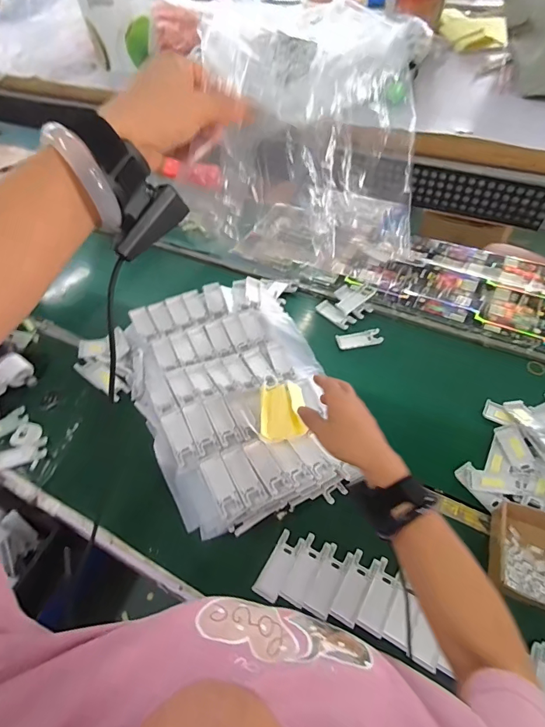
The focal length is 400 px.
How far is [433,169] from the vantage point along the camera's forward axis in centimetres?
34.3

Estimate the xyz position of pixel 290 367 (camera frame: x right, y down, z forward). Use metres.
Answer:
(0.038, 0.009, 0.869)

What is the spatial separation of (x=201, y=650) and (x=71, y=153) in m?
0.337

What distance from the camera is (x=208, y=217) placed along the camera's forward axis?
1.286m

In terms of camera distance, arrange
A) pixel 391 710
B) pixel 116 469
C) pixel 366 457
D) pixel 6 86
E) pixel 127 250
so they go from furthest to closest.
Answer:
pixel 116 469 → pixel 6 86 → pixel 366 457 → pixel 127 250 → pixel 391 710

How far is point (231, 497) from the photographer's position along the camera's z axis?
66.4cm

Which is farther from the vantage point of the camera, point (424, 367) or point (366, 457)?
point (424, 367)

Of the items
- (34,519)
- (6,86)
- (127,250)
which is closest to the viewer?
(127,250)

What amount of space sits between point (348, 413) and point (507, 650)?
0.244m

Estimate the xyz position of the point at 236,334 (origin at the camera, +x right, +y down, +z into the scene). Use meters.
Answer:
(-0.082, -0.068, 0.925)

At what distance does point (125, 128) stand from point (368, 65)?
0.192 metres

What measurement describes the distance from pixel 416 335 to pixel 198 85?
805 mm

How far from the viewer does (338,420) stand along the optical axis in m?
0.460

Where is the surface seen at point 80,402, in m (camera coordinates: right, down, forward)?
(-0.424, 0.087, 0.889)

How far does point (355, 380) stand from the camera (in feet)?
3.052

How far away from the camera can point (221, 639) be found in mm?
287

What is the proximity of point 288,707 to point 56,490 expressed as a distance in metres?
0.693

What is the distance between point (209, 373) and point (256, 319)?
0.187 metres

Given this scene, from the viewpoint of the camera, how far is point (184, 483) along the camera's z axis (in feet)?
2.274

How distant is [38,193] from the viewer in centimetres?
25.7

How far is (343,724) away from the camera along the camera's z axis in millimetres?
239

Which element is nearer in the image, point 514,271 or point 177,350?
point 177,350

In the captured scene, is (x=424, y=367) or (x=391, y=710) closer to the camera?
(x=391, y=710)
